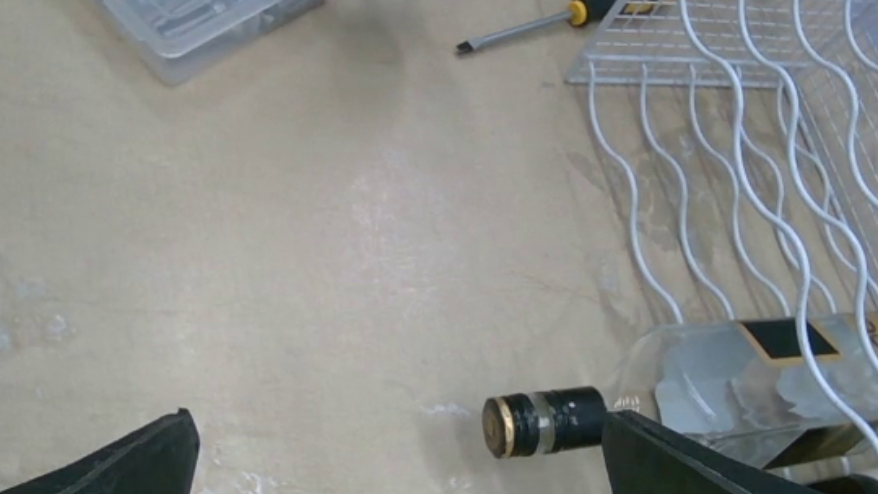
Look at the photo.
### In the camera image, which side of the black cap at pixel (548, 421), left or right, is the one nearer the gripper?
left

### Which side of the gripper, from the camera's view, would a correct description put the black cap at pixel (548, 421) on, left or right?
right

